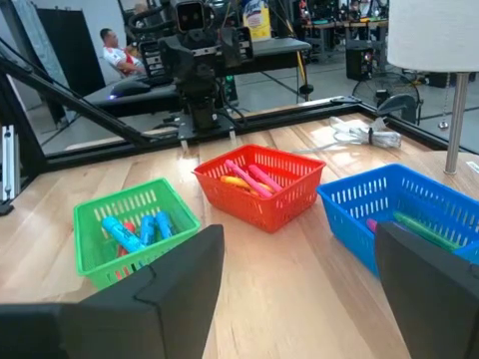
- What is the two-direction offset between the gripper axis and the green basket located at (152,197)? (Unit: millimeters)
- left by 168 millimetres; down by 115 millimetres
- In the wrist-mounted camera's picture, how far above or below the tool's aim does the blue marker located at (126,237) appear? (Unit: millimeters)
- down by 129 millimetres
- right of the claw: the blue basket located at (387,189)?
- yes
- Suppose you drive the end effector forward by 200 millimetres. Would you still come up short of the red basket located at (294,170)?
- yes
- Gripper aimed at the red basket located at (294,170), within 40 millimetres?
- no
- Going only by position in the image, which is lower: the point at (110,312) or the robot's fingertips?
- the point at (110,312)
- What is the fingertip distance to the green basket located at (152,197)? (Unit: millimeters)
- 361 millimetres
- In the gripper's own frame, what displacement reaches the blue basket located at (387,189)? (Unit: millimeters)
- right by 130 millimetres; down by 89 millimetres; forward by 263 millimetres
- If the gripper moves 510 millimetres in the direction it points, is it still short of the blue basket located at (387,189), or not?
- no
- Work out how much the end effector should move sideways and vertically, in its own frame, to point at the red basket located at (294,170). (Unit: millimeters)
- right by 23 millimetres; down by 88 millimetres
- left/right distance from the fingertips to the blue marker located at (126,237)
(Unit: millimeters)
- left by 172 millimetres
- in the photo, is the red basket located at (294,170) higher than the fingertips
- yes
